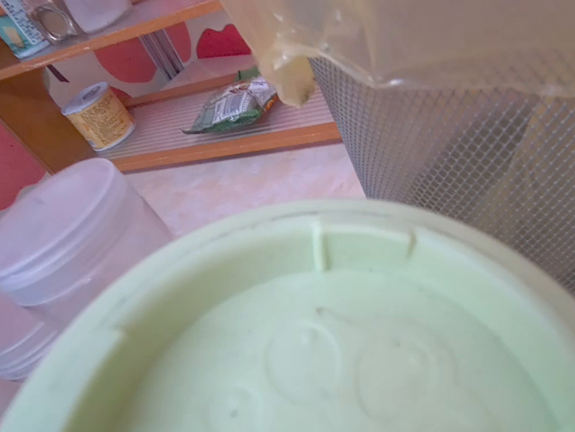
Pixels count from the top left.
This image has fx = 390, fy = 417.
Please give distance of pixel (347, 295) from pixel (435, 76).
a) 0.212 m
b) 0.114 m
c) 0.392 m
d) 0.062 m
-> d
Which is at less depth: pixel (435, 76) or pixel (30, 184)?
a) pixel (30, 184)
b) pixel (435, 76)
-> b
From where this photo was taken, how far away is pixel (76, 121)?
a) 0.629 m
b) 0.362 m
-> a
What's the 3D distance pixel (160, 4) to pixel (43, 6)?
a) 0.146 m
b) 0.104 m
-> a
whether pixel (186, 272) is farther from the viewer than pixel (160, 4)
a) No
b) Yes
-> a
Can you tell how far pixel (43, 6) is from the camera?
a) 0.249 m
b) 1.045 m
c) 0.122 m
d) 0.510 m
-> d
